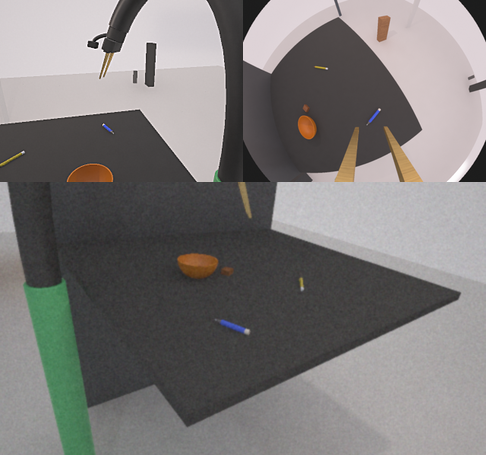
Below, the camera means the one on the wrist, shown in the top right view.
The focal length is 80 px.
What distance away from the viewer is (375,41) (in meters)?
1.343

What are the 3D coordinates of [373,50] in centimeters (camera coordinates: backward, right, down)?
(-130.7, 15.1, -72.8)

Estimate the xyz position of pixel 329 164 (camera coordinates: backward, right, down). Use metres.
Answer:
(-0.296, -0.199, 0.424)

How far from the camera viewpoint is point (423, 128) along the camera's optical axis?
994 mm

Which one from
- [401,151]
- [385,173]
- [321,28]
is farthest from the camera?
[385,173]

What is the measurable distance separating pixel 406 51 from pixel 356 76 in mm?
1386

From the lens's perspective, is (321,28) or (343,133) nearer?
(343,133)

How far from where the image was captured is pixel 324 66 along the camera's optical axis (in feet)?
1.321

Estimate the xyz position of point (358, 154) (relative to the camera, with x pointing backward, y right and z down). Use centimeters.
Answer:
(-30.7, -2.6, 30.3)

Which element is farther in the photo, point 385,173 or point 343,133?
point 385,173

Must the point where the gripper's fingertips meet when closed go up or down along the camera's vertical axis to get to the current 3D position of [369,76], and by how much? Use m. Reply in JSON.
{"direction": "up", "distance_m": 0.122}

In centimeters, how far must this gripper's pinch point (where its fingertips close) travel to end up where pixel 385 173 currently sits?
166.5

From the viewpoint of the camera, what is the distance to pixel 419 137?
38.31 inches

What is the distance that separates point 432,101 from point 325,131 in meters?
1.554

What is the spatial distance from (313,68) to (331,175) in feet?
6.377

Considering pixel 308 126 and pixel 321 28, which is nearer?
pixel 308 126

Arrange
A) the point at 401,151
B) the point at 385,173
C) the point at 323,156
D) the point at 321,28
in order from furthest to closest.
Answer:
the point at 385,173 > the point at 321,28 > the point at 323,156 > the point at 401,151

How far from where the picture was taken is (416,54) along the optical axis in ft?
4.091

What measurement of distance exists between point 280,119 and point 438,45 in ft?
10.356

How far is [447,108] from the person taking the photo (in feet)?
3.282

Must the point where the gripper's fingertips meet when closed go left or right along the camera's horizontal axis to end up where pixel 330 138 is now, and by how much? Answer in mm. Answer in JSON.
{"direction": "left", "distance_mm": 180}

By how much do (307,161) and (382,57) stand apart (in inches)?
61.78

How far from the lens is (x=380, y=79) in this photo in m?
0.368

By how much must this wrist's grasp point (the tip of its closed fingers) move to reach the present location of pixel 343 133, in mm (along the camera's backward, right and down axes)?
(-226, -109, 143)

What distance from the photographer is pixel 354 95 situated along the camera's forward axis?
0.361 m

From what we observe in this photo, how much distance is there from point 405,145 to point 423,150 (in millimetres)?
466

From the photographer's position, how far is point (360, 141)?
321 mm
